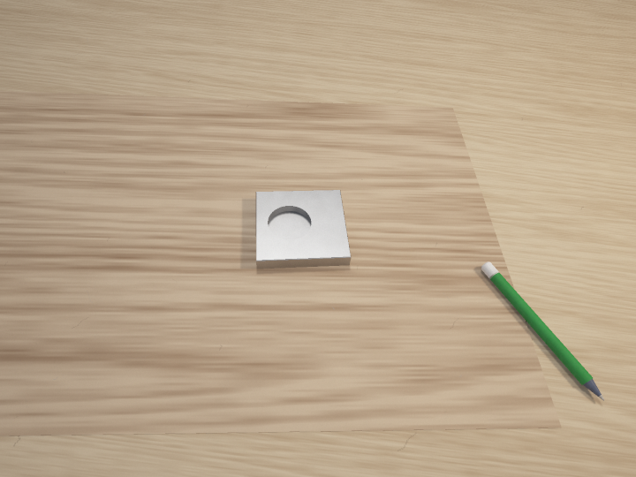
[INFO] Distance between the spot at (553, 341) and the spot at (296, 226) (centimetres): 19.0
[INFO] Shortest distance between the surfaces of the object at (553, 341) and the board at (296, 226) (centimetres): 9.6
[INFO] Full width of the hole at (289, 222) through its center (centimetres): 3.2
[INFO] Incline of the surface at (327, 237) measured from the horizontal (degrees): 0
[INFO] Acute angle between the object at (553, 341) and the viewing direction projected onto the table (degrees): 33
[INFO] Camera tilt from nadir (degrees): 37
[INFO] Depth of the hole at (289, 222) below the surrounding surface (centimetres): 0.6
